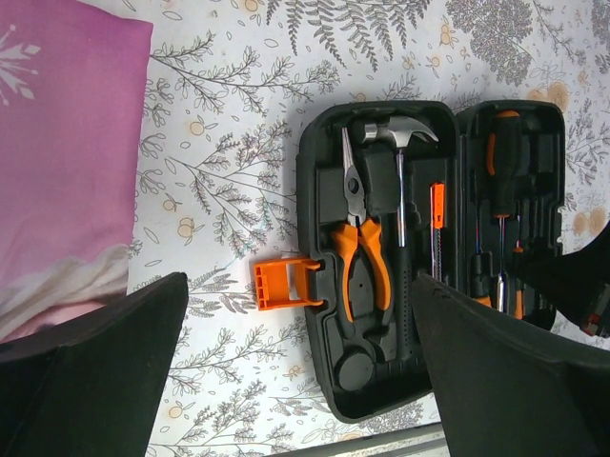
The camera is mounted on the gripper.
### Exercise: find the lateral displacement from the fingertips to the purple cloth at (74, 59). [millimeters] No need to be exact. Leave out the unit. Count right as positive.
-110

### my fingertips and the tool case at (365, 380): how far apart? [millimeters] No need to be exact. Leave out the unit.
204

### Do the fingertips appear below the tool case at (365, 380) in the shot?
No

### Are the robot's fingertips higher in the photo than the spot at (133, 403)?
Yes

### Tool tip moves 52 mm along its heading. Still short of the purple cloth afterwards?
Yes

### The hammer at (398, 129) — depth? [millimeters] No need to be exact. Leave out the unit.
290

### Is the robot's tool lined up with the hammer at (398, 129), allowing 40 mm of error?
No

